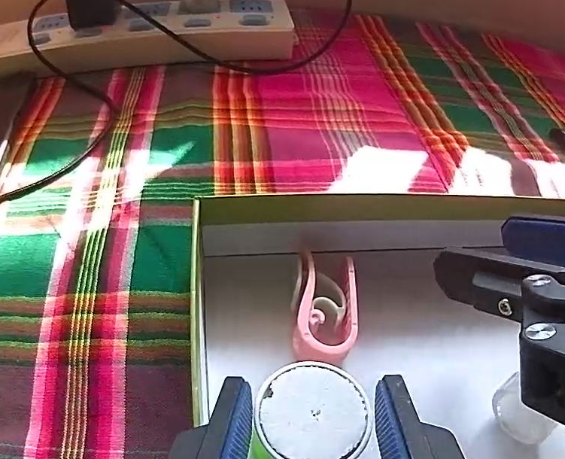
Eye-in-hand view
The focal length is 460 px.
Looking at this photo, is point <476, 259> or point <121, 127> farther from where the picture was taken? point <121, 127>
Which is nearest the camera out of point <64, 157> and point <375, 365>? point <375, 365>
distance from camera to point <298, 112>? 285 mm
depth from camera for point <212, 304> 182 mm
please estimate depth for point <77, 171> 235 mm
